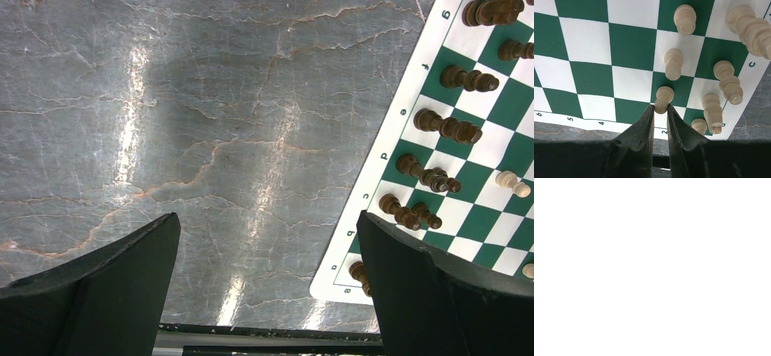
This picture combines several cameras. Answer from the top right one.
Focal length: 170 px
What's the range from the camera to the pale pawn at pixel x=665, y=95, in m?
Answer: 0.153 metres.
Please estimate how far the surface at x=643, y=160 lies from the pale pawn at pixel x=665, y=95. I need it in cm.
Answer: 9.4 centimetres.
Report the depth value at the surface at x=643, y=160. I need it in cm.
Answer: 6.3 centimetres.
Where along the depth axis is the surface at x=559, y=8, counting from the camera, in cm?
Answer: 12.8 centimetres.
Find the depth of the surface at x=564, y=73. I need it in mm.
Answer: 164 millimetres.
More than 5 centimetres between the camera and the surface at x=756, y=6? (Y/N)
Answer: Y.
